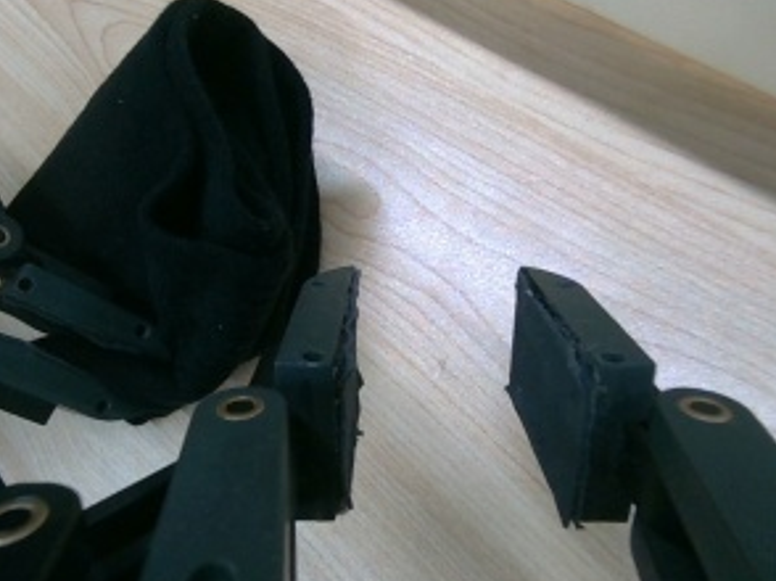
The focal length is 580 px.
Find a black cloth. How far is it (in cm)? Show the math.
Location: (167, 202)
Edges: (73, 363), (297, 69)
Size in pixels = sqrt((297 - 73)^2 + (363 - 69)^2) = 370 px
True size ≈ 8.3 cm
Distance from the camera = focal length * true size / size in pixels = 580 * 8.3 / 370 = 13.0 cm
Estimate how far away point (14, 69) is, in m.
0.229
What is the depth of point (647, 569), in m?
0.064
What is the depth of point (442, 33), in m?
0.176
